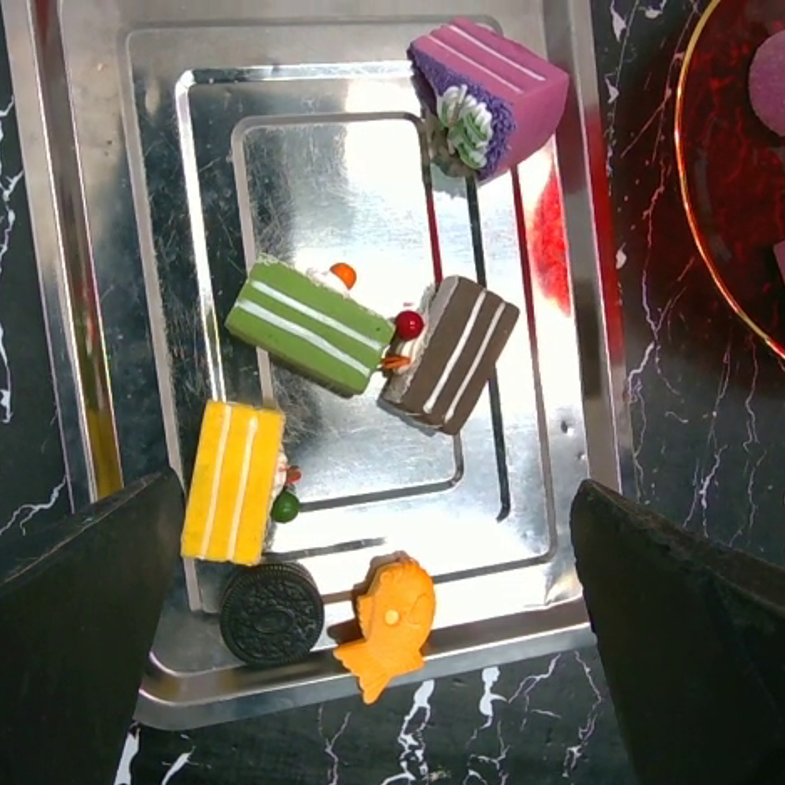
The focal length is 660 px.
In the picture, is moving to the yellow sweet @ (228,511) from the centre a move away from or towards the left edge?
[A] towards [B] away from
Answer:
A
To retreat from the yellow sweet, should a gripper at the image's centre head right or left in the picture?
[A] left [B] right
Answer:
B
